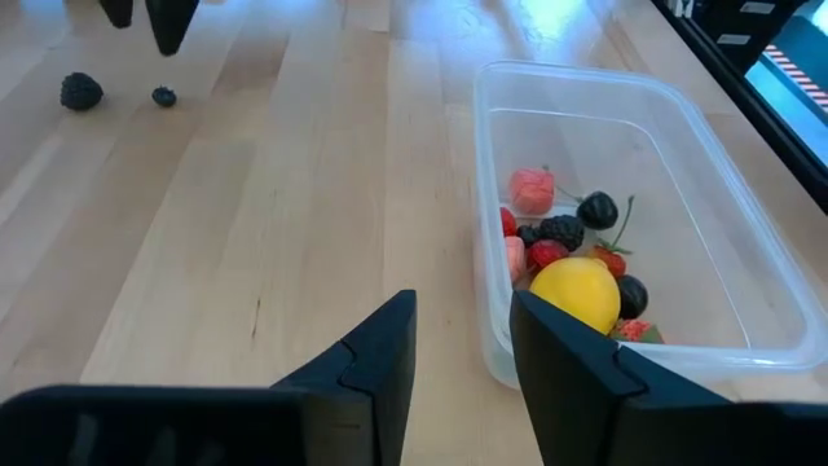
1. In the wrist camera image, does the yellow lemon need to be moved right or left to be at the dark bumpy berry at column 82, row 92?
left
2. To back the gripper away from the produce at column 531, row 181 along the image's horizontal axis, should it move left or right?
left
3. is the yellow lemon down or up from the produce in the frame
down
